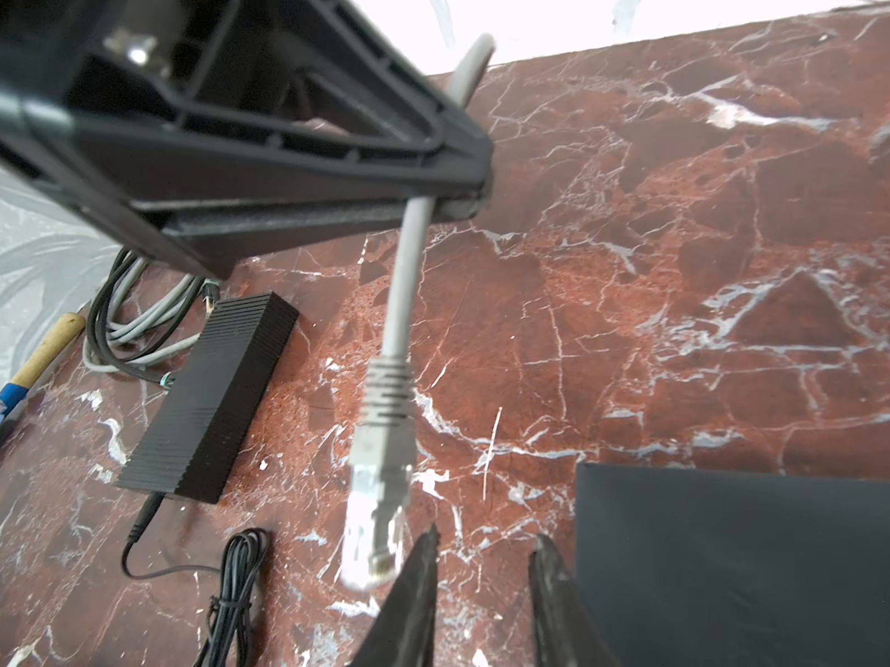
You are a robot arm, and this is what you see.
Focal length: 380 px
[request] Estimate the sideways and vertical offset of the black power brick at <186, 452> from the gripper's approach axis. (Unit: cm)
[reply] Move the gripper 17.9 centimeters left and 7.7 centimeters down.
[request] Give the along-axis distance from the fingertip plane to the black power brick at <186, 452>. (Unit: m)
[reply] 0.118 meters or so.
